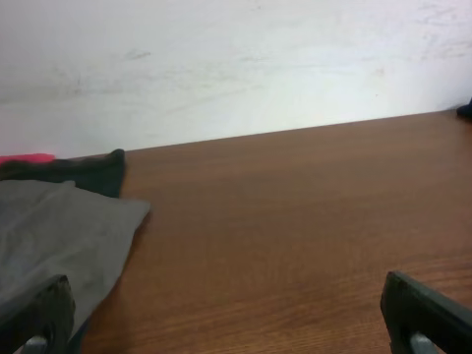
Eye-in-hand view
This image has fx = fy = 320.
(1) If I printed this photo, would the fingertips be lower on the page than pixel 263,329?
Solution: No.
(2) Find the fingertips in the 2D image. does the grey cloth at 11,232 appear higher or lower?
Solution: Higher.
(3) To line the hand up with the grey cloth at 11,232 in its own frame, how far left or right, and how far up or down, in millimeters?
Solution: Left 231 mm / down 127 mm.
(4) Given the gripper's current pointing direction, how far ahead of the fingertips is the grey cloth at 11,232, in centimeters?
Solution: Roughly 20.4 cm.
